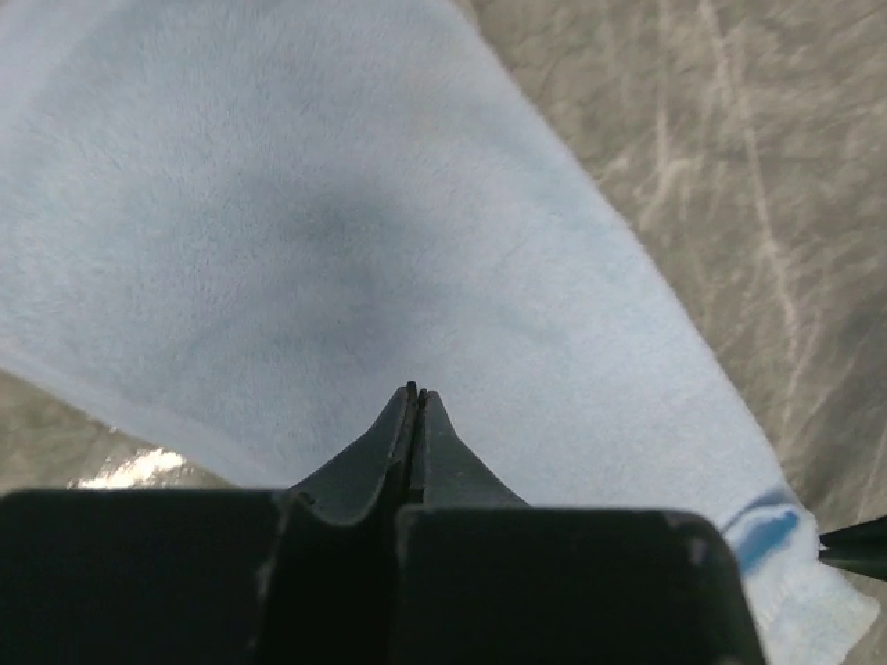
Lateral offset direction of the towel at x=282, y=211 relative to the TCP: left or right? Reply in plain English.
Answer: It's left for the towel.
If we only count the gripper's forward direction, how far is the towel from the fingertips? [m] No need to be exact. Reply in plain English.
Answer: About 0.06 meters along the axis.
